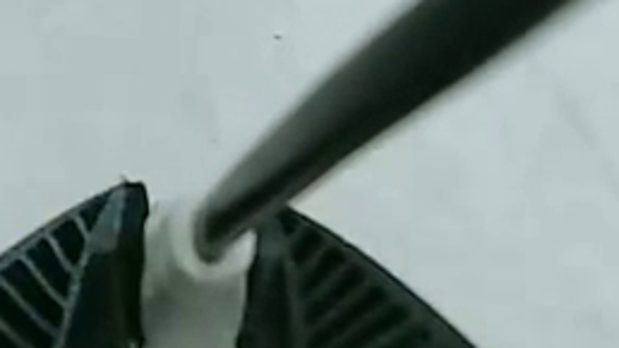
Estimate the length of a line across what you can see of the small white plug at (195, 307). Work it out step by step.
True size ~ 1.2 cm
Edges: (141, 299), (243, 314)
Apparent size = sqrt((243 - 141)**2 + (314 - 299)**2) = 103 px
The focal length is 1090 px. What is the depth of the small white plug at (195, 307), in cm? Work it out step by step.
Distance from the camera = focal length * true size / apparent size = 1090 * 1.2 / 103 = 12.7 cm
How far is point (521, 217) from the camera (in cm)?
22.4
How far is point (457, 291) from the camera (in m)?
0.223
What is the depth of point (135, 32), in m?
0.281
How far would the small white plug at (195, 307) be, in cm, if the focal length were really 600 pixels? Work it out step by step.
Distance from the camera = focal length * true size / apparent size = 600 * 1.2 / 103 = 7.0 cm
